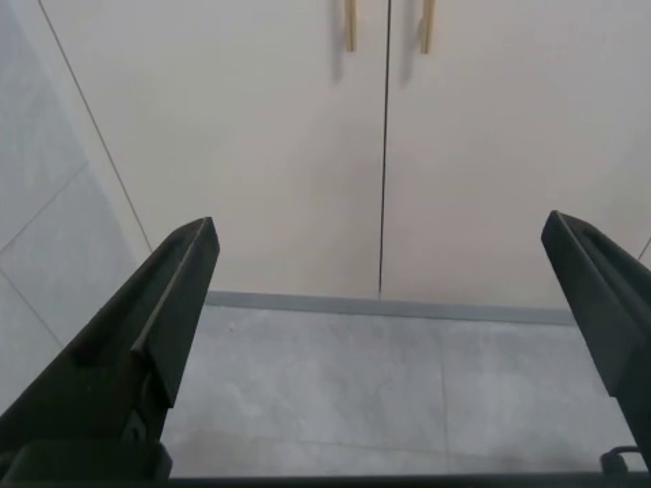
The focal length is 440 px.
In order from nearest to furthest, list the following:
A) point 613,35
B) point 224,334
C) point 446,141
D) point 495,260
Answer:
point 613,35 < point 446,141 < point 495,260 < point 224,334

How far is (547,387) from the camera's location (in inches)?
31.95

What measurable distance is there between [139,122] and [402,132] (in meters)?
0.362

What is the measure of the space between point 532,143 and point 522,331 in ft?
1.581

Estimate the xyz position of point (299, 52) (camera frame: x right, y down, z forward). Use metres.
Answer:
(-0.031, -0.230, 0.530)

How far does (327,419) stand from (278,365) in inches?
6.06

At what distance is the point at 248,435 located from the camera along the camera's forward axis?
78.8 centimetres

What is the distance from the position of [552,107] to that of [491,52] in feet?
0.369

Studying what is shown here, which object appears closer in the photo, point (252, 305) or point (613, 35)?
point (613, 35)

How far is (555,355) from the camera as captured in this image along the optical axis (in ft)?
2.806

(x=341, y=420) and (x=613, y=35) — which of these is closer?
(x=613, y=35)

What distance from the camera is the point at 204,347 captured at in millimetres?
929

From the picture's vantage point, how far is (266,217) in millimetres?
719

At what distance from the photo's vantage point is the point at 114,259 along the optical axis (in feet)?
2.454

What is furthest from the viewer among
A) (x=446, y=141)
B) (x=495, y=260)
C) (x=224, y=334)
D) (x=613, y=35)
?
(x=224, y=334)

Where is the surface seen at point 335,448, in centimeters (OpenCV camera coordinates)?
(1.9, 35.7, 76.3)

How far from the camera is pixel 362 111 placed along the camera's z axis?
574 mm

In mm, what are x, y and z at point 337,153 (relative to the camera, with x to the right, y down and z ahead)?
(17, -127, 623)

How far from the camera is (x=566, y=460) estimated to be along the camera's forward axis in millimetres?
717

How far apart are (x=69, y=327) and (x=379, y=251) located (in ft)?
1.586

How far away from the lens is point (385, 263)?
77.3 cm

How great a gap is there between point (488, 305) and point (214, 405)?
55.3 cm
